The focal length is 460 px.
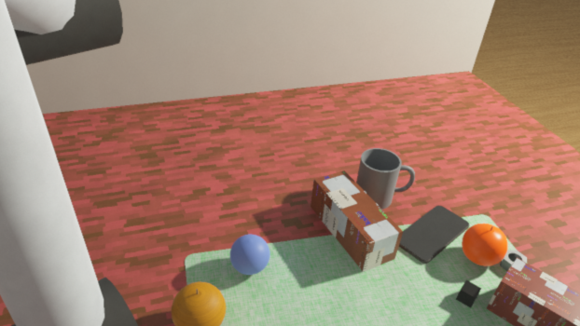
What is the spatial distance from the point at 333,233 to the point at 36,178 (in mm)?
576

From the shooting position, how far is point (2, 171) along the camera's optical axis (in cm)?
35.6

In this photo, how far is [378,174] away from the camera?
0.880 metres

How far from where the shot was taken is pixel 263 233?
2.829 ft

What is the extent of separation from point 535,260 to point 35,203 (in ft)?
2.698

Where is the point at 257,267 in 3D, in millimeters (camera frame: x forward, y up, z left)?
(748, -170, 52)

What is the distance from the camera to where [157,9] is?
1084 millimetres

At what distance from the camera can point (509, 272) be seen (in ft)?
2.379

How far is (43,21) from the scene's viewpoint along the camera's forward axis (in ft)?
1.490

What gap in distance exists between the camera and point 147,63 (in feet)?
3.779

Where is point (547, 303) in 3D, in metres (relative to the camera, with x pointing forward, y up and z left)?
(0.681, -0.209, -0.384)

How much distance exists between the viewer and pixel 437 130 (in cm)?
119.2

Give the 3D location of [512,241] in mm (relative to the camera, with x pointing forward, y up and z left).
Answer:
(883, -151, -428)

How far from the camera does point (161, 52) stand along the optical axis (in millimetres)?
1146
